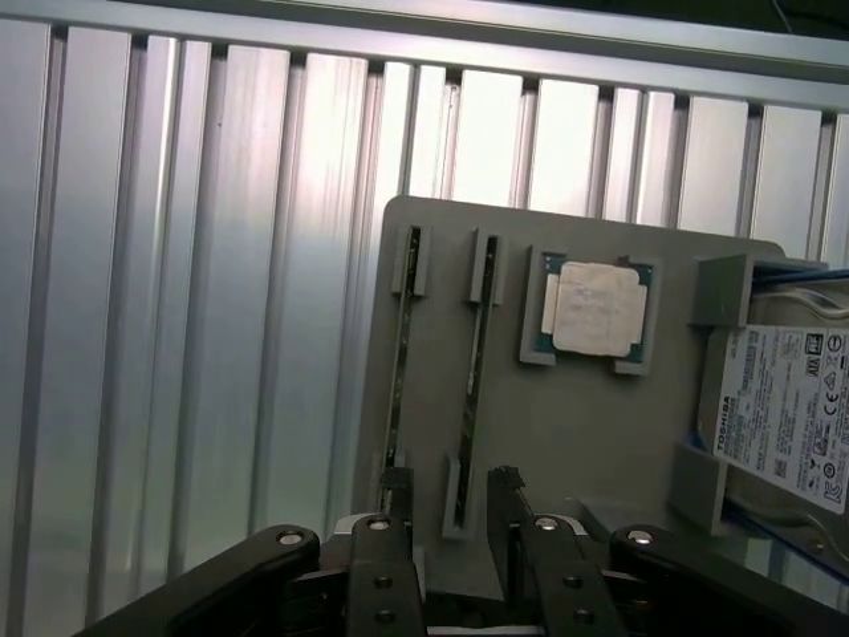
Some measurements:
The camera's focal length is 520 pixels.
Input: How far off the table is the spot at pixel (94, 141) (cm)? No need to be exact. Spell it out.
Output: zero centimetres
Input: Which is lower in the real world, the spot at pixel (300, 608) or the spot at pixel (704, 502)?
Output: the spot at pixel (704, 502)
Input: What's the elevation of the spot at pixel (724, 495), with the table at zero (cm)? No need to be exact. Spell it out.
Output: four centimetres
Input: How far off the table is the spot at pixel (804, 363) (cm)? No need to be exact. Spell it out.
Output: eight centimetres
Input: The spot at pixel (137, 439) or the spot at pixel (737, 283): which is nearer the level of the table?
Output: the spot at pixel (137, 439)
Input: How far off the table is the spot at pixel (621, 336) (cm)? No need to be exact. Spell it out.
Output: two centimetres
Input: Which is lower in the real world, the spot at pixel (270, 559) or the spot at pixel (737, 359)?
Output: the spot at pixel (737, 359)
